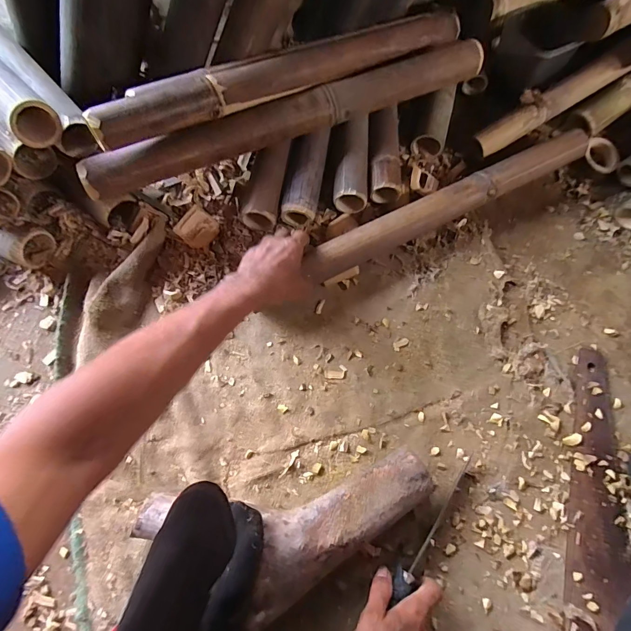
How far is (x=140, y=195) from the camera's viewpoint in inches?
23.09

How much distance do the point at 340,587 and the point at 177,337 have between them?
40.1cm

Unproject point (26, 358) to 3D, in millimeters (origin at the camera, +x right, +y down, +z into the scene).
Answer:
(-439, 65, 562)

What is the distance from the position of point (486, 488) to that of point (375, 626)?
0.766 feet

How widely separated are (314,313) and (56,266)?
0.422 metres

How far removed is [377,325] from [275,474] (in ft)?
0.883

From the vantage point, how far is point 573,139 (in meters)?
0.641

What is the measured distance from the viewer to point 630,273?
63.1 centimetres

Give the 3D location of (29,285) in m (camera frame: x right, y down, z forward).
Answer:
(-0.459, -0.047, 0.592)

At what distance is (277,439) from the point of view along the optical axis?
54.0 centimetres

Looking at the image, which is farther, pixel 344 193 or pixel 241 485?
pixel 344 193

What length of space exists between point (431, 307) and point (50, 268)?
0.620 m

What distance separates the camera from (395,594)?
447 mm

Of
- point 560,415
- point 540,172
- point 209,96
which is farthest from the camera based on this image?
point 540,172

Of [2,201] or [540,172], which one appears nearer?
[2,201]

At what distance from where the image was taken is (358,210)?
62.5 centimetres

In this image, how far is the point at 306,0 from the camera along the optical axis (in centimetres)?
65.3

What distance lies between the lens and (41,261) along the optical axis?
607 mm

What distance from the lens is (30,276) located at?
59.3 centimetres

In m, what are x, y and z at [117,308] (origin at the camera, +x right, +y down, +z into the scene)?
(-0.301, -0.011, 0.562)

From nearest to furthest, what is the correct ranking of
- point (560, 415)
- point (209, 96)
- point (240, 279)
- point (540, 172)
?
point (240, 279) → point (209, 96) → point (560, 415) → point (540, 172)

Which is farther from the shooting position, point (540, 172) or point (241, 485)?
point (540, 172)

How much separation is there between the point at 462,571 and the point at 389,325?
1.153 feet
